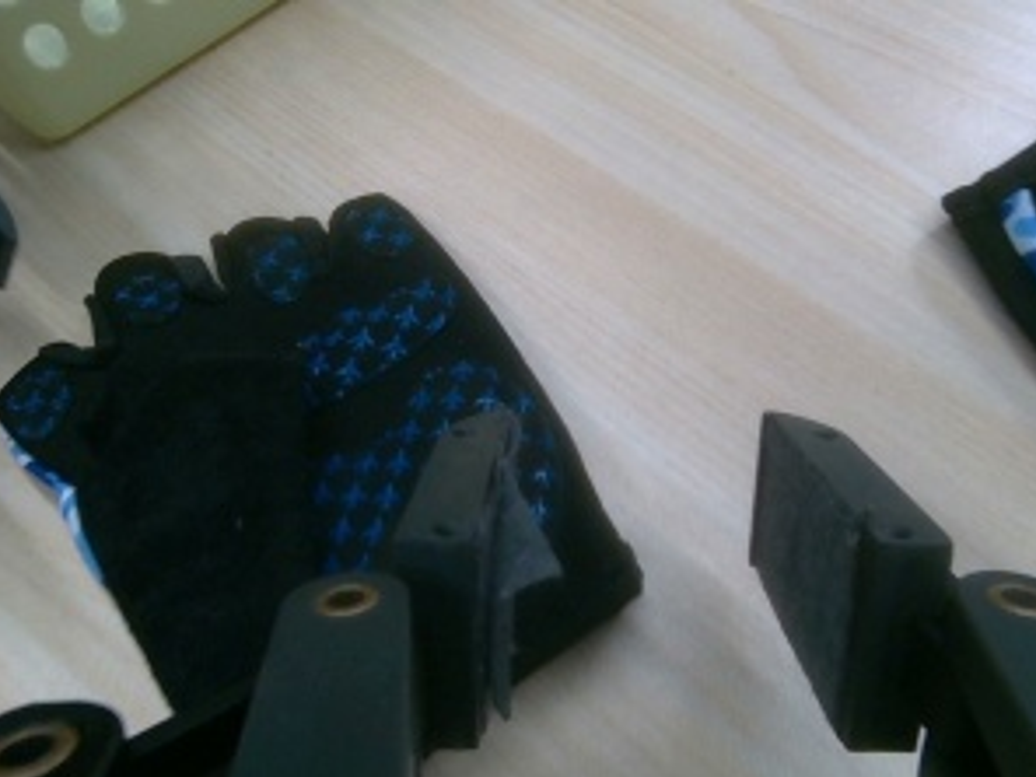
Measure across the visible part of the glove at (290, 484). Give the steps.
Actual size ~ 8.0 cm
Opposite edges: (112, 594), (512, 349)
Size in pixels = sqrt((512 - 112)**2 + (594 - 349)**2) = 469 px
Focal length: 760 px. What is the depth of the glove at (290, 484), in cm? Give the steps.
Distance from the camera = focal length * actual size / size in pixels = 760 * 8.0 / 469 = 13.0 cm
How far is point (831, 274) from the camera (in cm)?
16.1
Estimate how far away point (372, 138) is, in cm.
18.5
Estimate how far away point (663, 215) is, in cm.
17.0
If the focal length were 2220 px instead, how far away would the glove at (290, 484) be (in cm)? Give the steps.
Distance from the camera = focal length * actual size / size in pixels = 2220 * 8.0 / 469 = 37.9 cm
